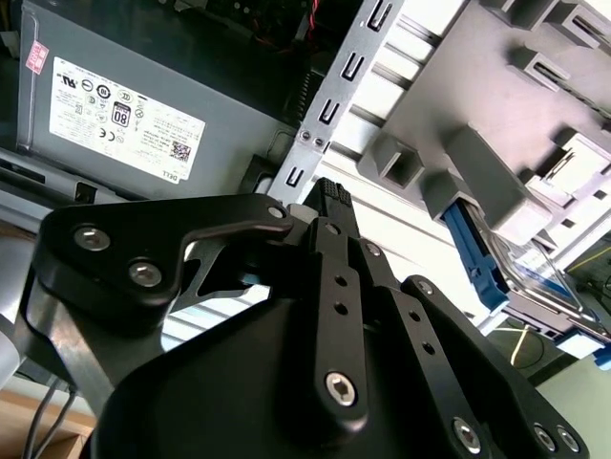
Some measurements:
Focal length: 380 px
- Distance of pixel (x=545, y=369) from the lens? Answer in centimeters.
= 177.4
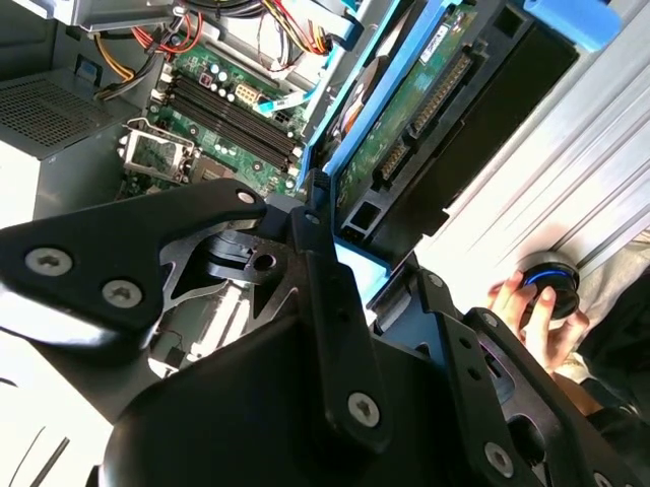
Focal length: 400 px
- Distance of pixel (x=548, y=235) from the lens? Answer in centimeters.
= 44.8
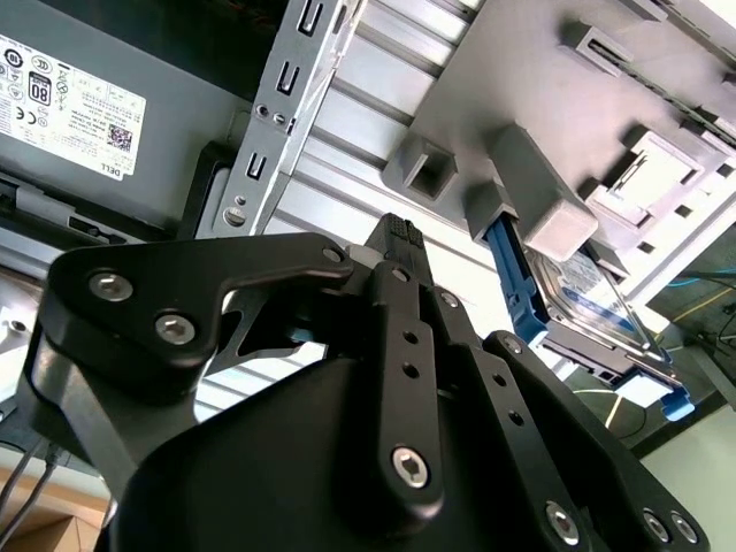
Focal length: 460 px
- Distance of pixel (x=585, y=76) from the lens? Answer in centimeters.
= 31.3
